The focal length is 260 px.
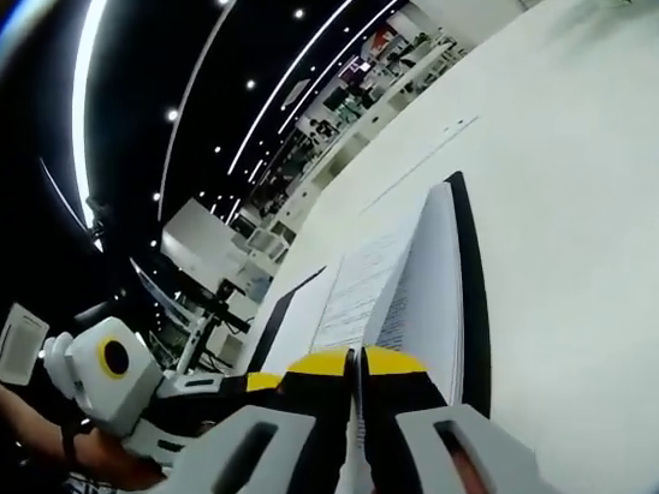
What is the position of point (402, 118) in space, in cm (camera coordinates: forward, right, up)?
(73.8, 23.4, 42.6)

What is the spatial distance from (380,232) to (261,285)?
3946 mm

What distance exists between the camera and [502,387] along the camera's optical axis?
3.60 inches

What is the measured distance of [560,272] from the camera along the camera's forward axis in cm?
9.6

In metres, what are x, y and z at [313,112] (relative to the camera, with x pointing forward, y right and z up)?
(5.384, -0.433, 3.157)

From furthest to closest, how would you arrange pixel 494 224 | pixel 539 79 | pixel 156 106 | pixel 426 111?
pixel 156 106 > pixel 426 111 > pixel 539 79 > pixel 494 224

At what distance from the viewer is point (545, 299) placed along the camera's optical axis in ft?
0.320

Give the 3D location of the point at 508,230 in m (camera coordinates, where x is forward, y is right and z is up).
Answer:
(0.150, 0.128, 0.011)

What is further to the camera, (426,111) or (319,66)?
(319,66)

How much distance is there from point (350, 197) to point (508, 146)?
44.9cm

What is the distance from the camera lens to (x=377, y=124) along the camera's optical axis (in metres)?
2.093

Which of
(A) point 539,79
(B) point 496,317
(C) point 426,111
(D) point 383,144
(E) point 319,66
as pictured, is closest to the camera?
(B) point 496,317

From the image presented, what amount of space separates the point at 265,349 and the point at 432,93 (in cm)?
82.7

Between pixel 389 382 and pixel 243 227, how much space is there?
540.4 cm

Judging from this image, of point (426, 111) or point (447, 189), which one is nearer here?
point (447, 189)

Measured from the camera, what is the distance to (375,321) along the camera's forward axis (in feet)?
0.695

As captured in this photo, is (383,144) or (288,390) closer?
(288,390)

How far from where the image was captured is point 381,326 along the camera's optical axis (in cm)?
20.0

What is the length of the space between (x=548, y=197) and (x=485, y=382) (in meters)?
0.131

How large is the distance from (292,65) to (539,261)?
542.4cm

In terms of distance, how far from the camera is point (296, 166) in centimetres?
520.9

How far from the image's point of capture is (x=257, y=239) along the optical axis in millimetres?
3450

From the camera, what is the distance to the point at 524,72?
228 millimetres
